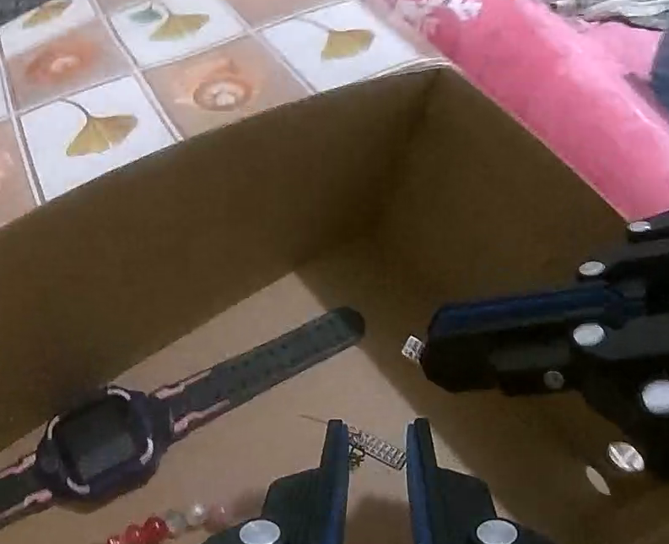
Compare the surface at (304, 369) with the surface at (167, 119): which one is closer to the camera?
the surface at (304, 369)
Estimate, in the real 3D scene, the distance from the surface at (43, 268) to the surface at (304, 369). (in centimetres)
around 12.8 centimetres
Compared with the surface at (420, 38), is the surface at (470, 507) farther from the camera?
nope
nearer the camera? the surface at (43, 268) or the surface at (452, 263)
the surface at (43, 268)
The surface at (223, 219) — depth in centimetres?
around 19.1 centimetres
What's the length of the vector from the surface at (452, 263) to the surface at (167, 119) in centimetres?
around 20.2 centimetres
